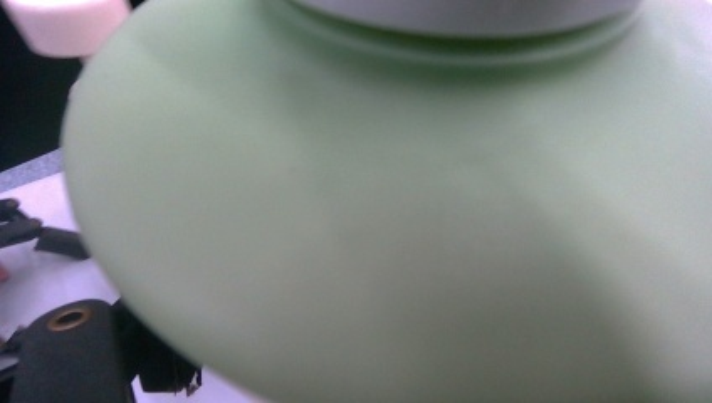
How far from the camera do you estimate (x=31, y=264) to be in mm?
318

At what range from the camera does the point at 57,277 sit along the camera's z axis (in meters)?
0.312

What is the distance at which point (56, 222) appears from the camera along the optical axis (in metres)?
0.348

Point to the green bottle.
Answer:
(403,220)

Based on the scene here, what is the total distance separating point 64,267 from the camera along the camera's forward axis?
1.044 ft

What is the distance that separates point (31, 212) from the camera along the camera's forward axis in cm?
35.5

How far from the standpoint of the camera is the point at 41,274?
313mm

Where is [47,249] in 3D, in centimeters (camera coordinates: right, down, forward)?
(-25.6, 4.0, 30.2)

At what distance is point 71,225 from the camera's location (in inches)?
13.64

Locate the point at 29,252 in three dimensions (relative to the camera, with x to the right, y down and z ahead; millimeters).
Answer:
(-293, 47, 326)

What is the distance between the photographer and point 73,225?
13.63 inches
